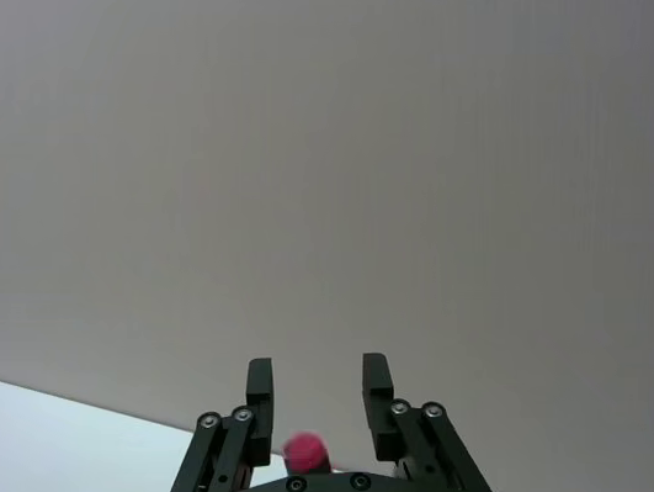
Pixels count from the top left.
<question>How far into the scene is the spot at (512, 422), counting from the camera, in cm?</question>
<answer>About 30.7 centimeters</answer>
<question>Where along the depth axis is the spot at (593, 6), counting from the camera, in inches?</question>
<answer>About 8.3 inches</answer>
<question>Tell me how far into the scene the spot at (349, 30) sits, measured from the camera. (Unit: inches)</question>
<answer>About 10.2 inches</answer>
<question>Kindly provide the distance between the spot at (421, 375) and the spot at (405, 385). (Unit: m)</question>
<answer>About 0.016 meters</answer>
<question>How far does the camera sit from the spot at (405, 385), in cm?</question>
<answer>About 33.2 centimeters</answer>
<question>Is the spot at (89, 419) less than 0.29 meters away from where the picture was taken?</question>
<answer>No</answer>
